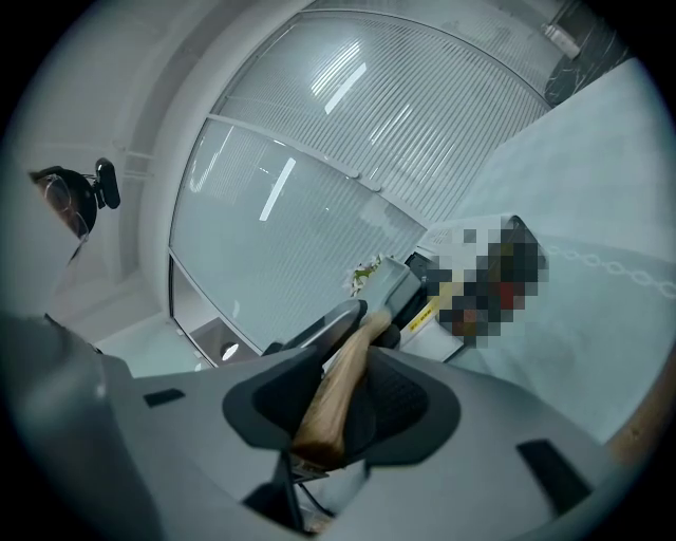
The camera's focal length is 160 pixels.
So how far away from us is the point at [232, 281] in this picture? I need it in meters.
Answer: 0.84 m
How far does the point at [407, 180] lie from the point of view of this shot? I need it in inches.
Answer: 21 in
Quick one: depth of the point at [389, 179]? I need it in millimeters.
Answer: 538 mm
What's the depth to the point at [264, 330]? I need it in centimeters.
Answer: 85 cm
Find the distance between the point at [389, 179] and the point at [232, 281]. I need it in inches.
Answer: 38 in
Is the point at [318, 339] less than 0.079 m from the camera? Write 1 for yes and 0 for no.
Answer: 0
